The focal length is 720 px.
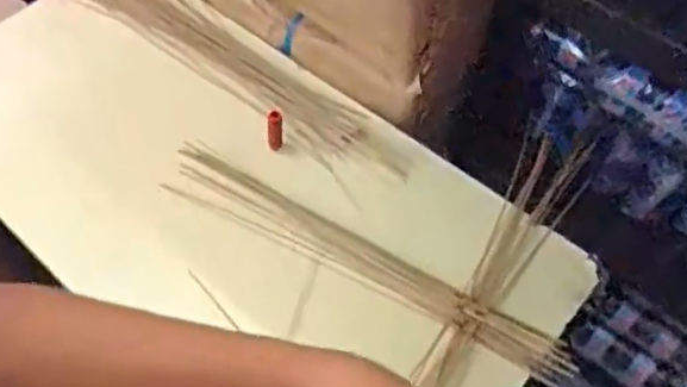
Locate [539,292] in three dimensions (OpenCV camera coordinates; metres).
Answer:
(0.199, 0.100, 0.771)

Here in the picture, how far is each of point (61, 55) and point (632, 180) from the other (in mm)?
802

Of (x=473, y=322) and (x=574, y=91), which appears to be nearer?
(x=473, y=322)

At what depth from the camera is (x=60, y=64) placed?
99.1 cm

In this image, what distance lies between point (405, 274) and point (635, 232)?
1.393 ft

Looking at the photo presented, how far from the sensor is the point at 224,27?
0.97 meters

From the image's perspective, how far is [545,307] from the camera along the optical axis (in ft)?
2.50

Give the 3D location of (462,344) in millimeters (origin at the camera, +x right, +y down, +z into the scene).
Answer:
(111, 143, 713)

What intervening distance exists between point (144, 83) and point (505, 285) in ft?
1.81

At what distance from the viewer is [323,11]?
0.83m

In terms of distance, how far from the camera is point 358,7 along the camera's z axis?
0.77 m

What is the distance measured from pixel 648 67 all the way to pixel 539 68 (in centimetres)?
11.9

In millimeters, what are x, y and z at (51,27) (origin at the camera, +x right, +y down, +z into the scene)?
(-420, -237, 979)

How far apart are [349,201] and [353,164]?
46 millimetres

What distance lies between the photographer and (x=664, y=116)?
85.1cm

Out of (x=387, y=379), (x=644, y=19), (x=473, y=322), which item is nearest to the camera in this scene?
(x=387, y=379)

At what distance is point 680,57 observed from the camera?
2.744 ft

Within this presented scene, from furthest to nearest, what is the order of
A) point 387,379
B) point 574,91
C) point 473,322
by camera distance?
point 574,91, point 473,322, point 387,379

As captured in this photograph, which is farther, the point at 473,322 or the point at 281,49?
the point at 281,49

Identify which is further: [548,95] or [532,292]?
[548,95]

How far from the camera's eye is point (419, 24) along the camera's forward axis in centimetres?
74.5

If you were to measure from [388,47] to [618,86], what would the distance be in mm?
286

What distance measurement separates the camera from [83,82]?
99.2cm
